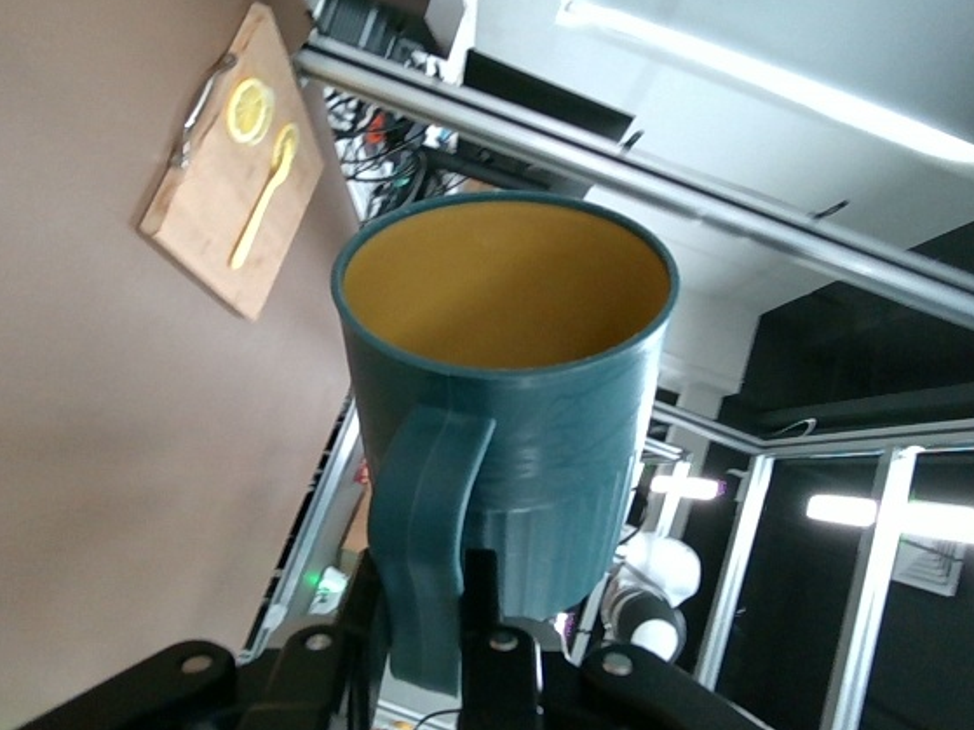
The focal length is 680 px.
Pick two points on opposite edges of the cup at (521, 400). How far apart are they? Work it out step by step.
Physical span ≈ 11.6 cm
Opposite edges: (491, 192), (554, 616)
Span in the image = √((554 - 491)² + (616 - 192)²) = 429 px
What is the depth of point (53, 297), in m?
0.489
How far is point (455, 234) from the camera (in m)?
0.189
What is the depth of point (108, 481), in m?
0.681
